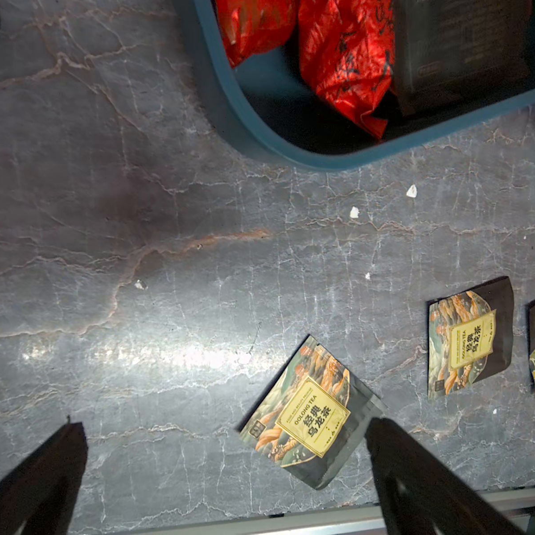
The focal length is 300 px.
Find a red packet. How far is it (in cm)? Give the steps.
Position in the image: (345, 28)
Endpoints: (300, 69), (392, 69)
Size in pixels = 392 - 300 = 92 px
True size ≈ 4.1 cm
Distance from the camera = focal length × true size / size in pixels = 300 × 4.1 / 92 = 13.4 cm
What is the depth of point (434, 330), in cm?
23.4
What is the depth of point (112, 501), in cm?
18.4
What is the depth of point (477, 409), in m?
0.266
